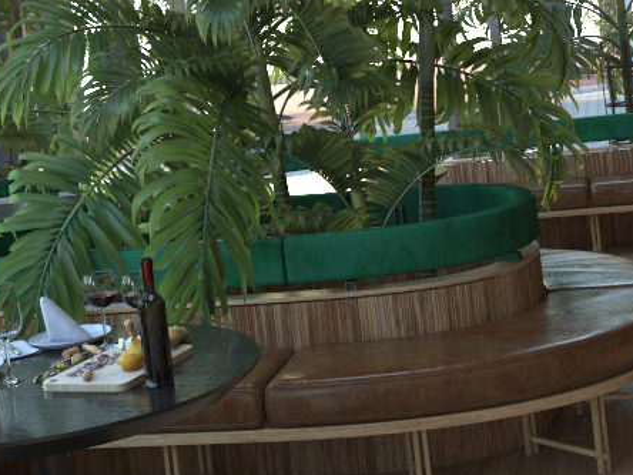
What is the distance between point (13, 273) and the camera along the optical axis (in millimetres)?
4529

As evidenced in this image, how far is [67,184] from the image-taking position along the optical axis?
469cm

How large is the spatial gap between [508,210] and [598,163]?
389 centimetres

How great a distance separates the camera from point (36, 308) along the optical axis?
4535 mm

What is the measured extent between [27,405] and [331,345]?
163 cm

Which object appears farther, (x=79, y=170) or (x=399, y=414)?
(x=79, y=170)

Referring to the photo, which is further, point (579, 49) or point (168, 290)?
point (579, 49)

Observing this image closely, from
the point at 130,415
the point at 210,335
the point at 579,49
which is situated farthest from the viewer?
the point at 579,49

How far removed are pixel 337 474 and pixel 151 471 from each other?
2.25 feet

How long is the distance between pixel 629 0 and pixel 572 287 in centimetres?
388

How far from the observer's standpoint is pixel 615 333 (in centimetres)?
425

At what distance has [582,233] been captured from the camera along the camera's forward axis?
842cm

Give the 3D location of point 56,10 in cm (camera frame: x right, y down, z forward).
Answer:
(-103, -89, 489)

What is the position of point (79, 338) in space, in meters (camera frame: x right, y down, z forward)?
(-0.66, 0.28, 3.61)

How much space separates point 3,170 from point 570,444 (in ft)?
8.01

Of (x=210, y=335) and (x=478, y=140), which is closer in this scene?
(x=210, y=335)

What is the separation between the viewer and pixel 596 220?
314 inches

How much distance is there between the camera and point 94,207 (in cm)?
469

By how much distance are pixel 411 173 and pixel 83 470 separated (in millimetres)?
1650

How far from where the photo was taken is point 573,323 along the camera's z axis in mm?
4390

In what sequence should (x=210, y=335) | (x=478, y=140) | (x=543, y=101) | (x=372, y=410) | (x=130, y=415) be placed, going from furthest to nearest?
(x=543, y=101)
(x=478, y=140)
(x=372, y=410)
(x=210, y=335)
(x=130, y=415)

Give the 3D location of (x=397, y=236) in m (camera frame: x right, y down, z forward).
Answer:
(0.28, -0.01, 4.45)

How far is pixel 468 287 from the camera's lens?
453 cm
